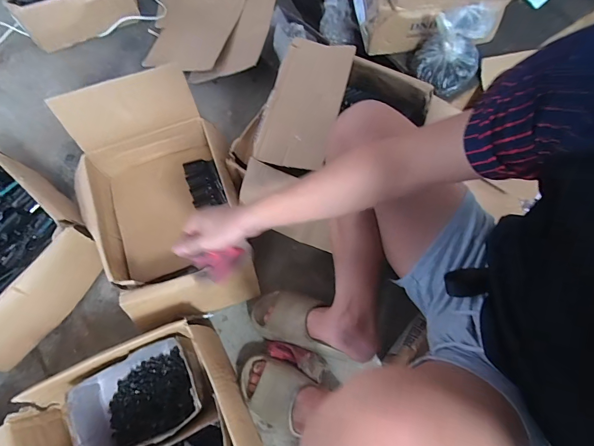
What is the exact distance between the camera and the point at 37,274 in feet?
2.230

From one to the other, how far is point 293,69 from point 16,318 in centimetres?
74.4

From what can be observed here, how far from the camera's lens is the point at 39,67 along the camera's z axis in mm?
1006

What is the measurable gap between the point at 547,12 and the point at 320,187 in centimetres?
84.0

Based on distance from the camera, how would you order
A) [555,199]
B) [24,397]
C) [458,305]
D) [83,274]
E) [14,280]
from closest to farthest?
[555,199] → [458,305] → [24,397] → [14,280] → [83,274]

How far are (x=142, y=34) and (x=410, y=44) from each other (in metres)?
0.819

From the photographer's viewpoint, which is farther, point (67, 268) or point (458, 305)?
point (67, 268)

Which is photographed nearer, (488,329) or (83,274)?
(488,329)

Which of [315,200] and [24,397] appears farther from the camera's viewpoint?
[24,397]

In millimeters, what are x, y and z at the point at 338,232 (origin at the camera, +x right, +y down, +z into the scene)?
(72, 16, 585)

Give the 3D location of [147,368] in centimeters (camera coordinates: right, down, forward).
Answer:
(-30.8, 30.0, 69.9)

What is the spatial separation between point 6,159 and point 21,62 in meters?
0.438

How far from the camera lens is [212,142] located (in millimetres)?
778

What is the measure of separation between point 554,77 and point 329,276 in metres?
0.616

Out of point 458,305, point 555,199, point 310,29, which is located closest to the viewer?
point 555,199

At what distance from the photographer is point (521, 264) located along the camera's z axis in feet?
1.475

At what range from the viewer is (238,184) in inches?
31.06

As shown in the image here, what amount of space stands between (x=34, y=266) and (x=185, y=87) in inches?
18.52

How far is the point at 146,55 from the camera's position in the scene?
1.053 meters

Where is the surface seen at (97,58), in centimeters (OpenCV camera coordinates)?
(-62.3, -51.5, 106.5)

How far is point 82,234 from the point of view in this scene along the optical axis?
2.385 ft

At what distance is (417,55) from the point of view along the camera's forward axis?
30.74 inches

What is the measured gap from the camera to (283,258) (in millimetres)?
810
